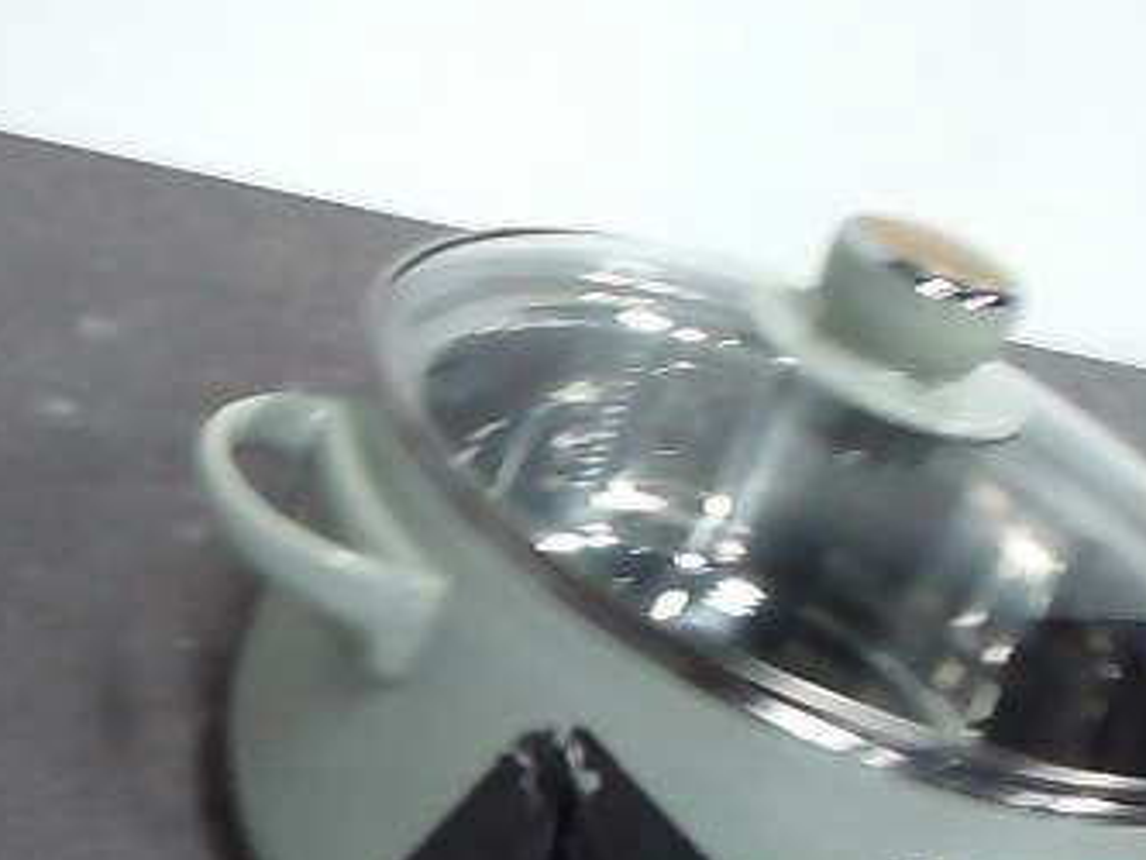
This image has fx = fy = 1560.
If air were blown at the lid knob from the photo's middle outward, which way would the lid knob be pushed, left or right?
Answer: right
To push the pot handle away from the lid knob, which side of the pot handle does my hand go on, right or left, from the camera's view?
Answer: right
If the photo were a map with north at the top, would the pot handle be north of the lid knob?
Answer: no
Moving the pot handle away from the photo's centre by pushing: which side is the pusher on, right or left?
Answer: right
